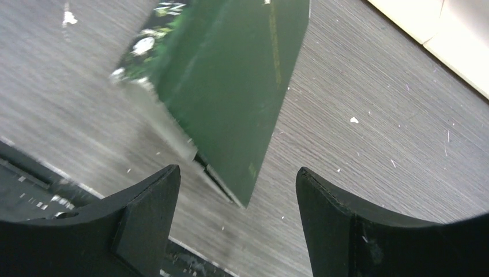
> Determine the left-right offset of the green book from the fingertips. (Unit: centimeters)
1.1 centimetres to the left
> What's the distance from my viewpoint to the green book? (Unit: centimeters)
9.2 centimetres
